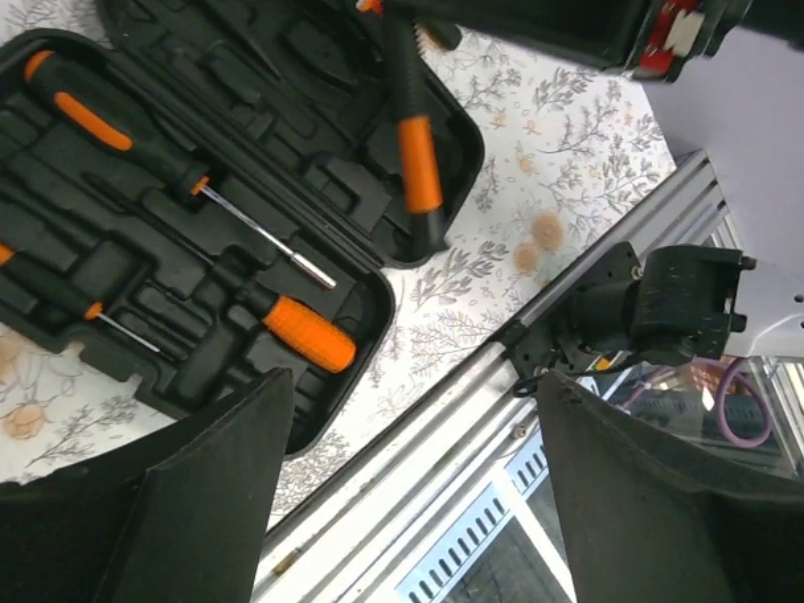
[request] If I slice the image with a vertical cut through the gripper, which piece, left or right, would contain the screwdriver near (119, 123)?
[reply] Left.
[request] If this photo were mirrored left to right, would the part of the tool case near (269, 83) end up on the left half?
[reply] No.
